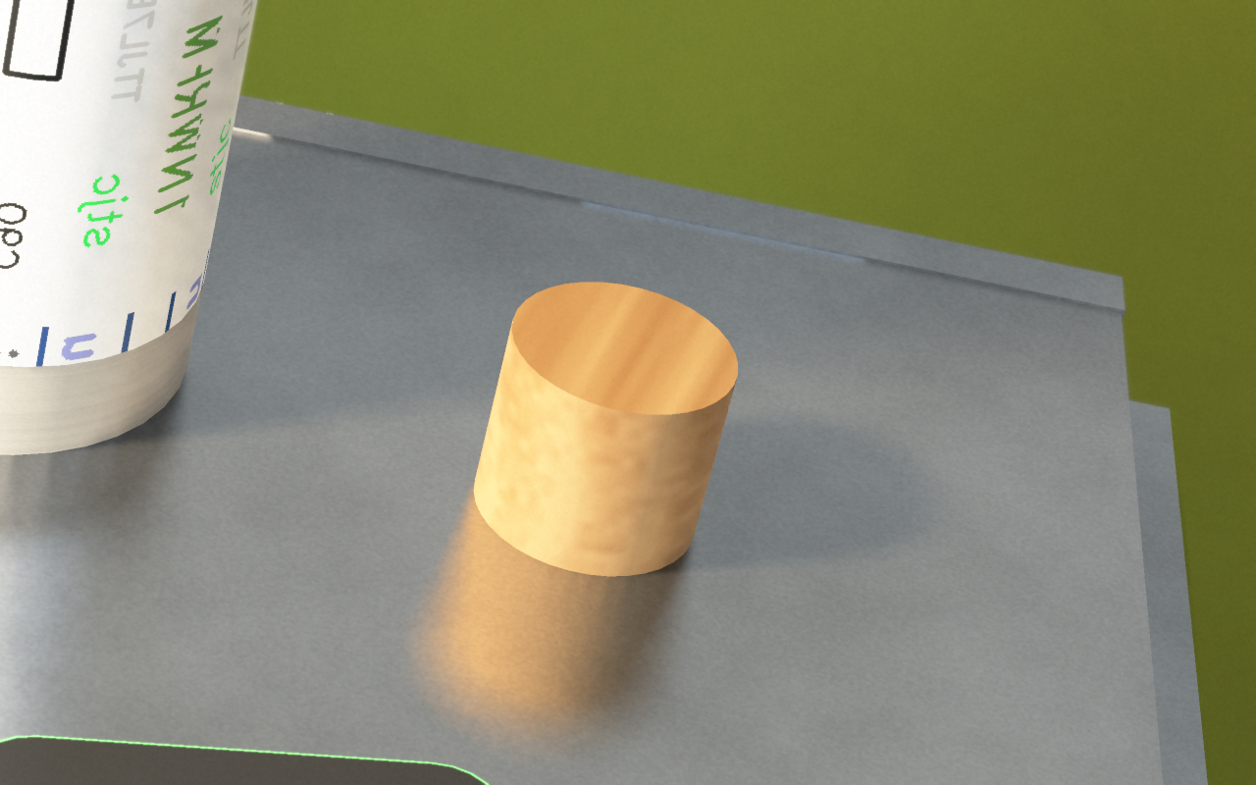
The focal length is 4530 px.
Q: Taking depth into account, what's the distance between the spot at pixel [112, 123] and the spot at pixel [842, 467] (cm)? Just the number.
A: 12.9
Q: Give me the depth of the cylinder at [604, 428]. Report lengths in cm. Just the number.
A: 61.8
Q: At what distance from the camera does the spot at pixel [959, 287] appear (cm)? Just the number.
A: 71.6
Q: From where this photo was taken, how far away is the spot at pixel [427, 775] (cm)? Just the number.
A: 57.4
